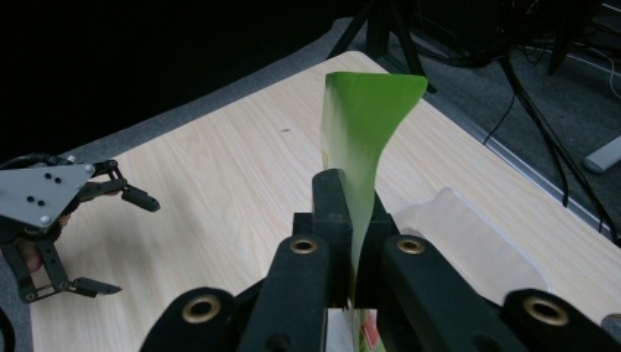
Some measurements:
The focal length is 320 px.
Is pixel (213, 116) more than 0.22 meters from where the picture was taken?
Yes.

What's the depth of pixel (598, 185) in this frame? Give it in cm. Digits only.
109.7

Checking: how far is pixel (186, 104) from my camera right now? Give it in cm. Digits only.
123.9

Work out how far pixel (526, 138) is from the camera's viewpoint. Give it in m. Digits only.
1.232

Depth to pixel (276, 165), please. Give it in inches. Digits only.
17.9

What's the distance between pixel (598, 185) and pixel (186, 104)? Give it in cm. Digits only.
152.2

